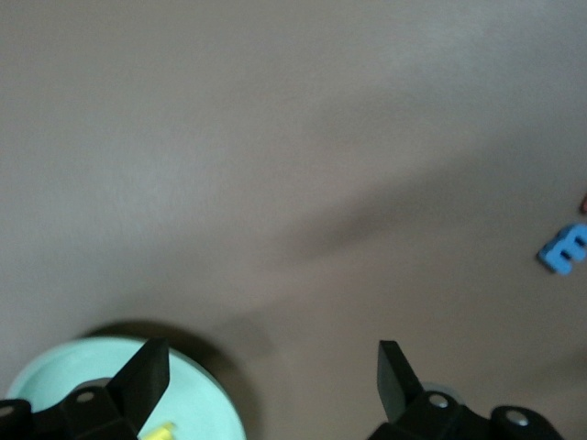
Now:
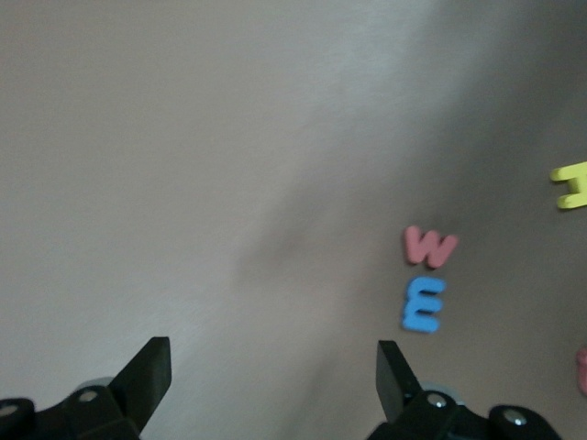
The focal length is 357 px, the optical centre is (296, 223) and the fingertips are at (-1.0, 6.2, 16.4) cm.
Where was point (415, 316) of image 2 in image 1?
[560, 254]
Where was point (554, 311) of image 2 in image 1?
out of view
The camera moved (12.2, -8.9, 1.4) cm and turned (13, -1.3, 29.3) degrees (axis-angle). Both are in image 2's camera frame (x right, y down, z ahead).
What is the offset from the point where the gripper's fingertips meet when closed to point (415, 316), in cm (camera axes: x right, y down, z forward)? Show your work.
In image 1: (560, 254)
Lens distortion: small
Corrected for the turn = (560, 254) rotated by (-13, 1.3, -29.3) degrees = (574, 195)
Parallax in x = 574 − 415 = 159 px
Pixels from centre = 574 − 296 = 278 px
Depth = (focal length × move right − pixels from centre × move ahead) ÷ parallax = (357 × 12.2 − 278 × 1.4) ÷ 159 = (4355.4 − 389.2) ÷ 159 = 3966.2 ÷ 159 = 24.9 cm
Right of the camera = (x − centre x) × depth ÷ focal length = (415 − 296) × 24.9 ÷ 357 = 8.3 cm
Down from the camera = (y − centre y) × depth ÷ focal length = (316 − 223) × 24.9 ÷ 357 = 6.5 cm
From the fingertips = (right, down, depth) − fingertips = (8.3, 6.5, 24.9) − (-1.0, 6.2, 16.4) = (9.3, 0.3, 8.5) cm
Between the fingers? no
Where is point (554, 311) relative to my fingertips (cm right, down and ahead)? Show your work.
In image 1: out of view, so can't triangulate
Estimated depth ≈ 25.2 cm
Right of the camera ≈ 18.5 cm
Down from the camera ≈ 6.2 cm
From the fingertips = (right, down, depth) − fingertips = (18.5, 6.2, 25.2) − (-1.0, 6.2, 16.4) = (19.5, 0.0, 8.8) cm
Between the fingers? no
